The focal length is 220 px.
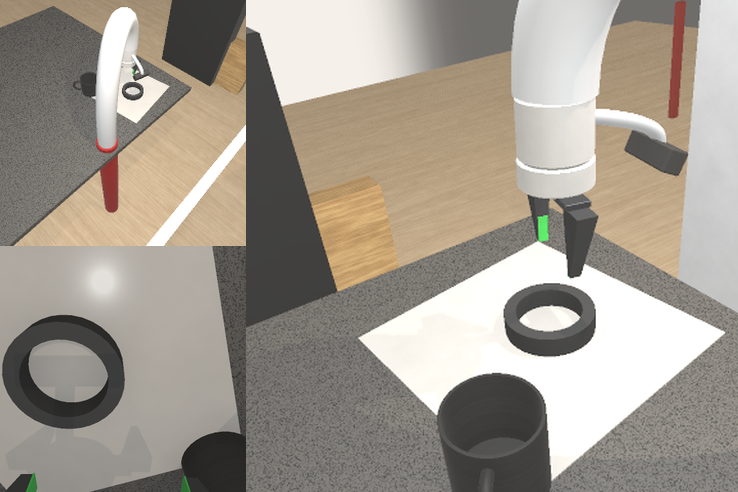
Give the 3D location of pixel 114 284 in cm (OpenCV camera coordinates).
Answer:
(-0.7, -6.8, 18.1)

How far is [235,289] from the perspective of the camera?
0.619ft

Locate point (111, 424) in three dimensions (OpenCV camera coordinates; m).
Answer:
(-0.012, 0.060, 0.244)

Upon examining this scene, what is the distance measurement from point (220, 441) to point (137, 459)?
0.314 feet

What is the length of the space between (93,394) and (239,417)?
16.2 cm

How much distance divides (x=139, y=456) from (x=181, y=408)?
3.18 inches

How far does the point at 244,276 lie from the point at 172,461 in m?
0.210

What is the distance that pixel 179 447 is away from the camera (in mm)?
263

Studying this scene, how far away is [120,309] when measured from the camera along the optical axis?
19.0 cm

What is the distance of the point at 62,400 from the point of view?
22.8 cm

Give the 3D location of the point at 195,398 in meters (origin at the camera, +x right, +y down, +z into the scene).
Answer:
(0.075, 0.030, 0.233)

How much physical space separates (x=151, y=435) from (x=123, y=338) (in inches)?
4.73

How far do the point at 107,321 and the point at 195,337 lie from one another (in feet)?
0.264

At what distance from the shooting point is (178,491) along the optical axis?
0.987 feet

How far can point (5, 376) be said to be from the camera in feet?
0.610

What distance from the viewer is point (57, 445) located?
0.834 ft

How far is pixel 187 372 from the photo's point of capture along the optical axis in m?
0.220

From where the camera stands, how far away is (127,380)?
0.723ft
